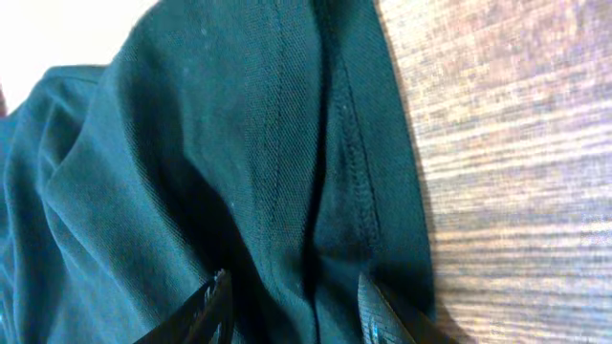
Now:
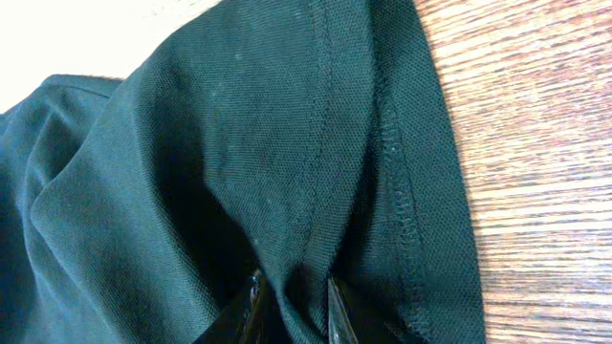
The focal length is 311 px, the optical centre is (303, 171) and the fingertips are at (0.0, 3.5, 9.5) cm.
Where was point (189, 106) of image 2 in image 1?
[165, 83]
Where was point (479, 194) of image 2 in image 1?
[424, 141]
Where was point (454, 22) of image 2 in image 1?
out of view
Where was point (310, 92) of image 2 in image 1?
[266, 58]
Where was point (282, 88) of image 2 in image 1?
[243, 57]
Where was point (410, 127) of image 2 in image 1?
[359, 85]
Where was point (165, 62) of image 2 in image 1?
[139, 44]
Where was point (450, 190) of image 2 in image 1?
[397, 143]
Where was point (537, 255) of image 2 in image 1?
[477, 194]
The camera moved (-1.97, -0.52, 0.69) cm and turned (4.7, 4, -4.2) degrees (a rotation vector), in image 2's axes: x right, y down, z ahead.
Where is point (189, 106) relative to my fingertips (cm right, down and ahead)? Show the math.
Same point in image 1: (165, 83)
Lens distortion: small
Corrected for the turn = (165, 83) rotated by (-4.7, -4, 4.2) degrees = (148, 97)
Parallax in x = 148 − 189 = -41 px
Pixels from centre = 148 − 303 = -155 px
Depth = (focal length × move right − pixels from centre × move ahead) ÷ parallax = (311 × (-1.97) − (-155) × 0.69) ÷ (-41) = (-612.67 − (-106.95)) ÷ (-41) = -505.72 ÷ (-41) = 12.3 cm
Right of the camera = (x − centre x) × depth ÷ focal length = (189 − 303) × 12.3 ÷ 311 = -4.5 cm
Down from the camera = (y − centre y) × depth ÷ focal length = (106 − 171) × 12.3 ÷ 311 = -2.6 cm
Offset = (right, down, depth) − fingertips = (-4.5, -2.6, 12.3) − (0.0, 3.5, 9.5) = (-4.5, -6.1, 2.8) cm
Would the fingertips close on that exact spot? no
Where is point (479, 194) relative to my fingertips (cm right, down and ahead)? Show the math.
Same point in image 1: (424, 141)
Lens distortion: small
Corrected for the turn = (424, 141) rotated by (-4.7, -4, 4.2) degrees = (400, 175)
Parallax in x = 400 − 479 = -79 px
Pixels from centre = 400 − 303 = 97 px
Depth = (focal length × move right − pixels from centre × move ahead) ÷ parallax = (311 × (-1.97) − 97 × 0.69) ÷ (-79) = (-612.67 − 66.93) ÷ (-79) = -679.6 ÷ (-79) = 8.6 cm
Right of the camera = (x − centre x) × depth ÷ focal length = (479 − 303) × 8.6 ÷ 311 = 4.9 cm
Down from the camera = (y − centre y) × depth ÷ focal length = (194 − 171) × 8.6 ÷ 311 = 0.6 cm
Offset = (right, down, depth) − fingertips = (4.9, 0.6, 8.6) − (0.0, 3.5, 9.5) = (4.9, -2.9, -0.9) cm
Would the fingertips close on that exact spot? no
